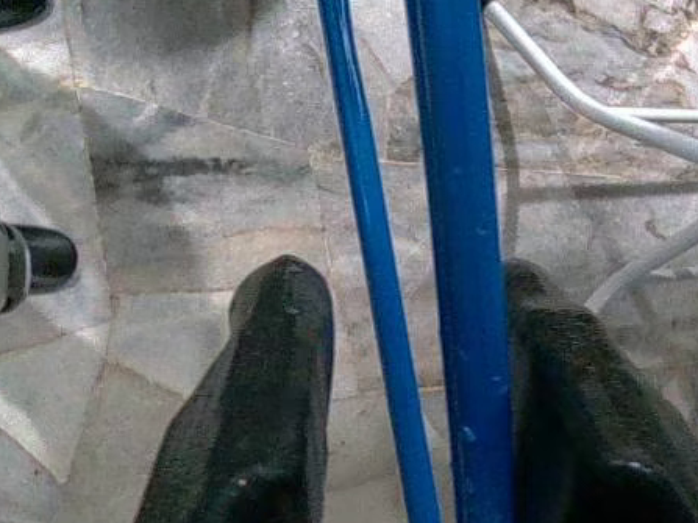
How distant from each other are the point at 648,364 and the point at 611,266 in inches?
6.93

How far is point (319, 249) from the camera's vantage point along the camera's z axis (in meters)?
0.795

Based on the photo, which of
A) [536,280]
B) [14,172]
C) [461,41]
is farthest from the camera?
[14,172]

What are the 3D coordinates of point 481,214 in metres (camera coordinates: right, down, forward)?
(0.014, -0.005, 0.066)

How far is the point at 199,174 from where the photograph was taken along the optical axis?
2.438ft

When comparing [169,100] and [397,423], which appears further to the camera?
[169,100]

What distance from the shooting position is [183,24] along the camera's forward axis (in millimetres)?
738

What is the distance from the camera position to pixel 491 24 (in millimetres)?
885

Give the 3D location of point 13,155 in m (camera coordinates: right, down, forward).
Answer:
(-0.354, -0.111, 0.676)

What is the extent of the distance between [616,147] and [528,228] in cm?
20.5

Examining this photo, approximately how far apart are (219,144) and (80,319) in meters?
0.252

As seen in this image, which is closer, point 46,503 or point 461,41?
point 461,41

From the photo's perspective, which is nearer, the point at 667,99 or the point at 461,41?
the point at 461,41

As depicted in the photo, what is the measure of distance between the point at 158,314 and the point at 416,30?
70.5 centimetres

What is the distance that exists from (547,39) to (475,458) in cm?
96.3

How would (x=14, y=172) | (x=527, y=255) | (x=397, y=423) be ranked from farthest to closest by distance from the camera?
(x=527, y=255) > (x=14, y=172) > (x=397, y=423)

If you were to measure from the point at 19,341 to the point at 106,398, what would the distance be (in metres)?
0.111

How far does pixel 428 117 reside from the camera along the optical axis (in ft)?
0.218

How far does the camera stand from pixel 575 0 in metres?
0.946

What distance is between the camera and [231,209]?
0.757 m

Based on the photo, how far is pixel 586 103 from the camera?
31.18 inches

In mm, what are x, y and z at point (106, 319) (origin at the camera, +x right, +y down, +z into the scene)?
(-270, 65, 708)

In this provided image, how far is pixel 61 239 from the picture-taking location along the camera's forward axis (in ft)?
2.196
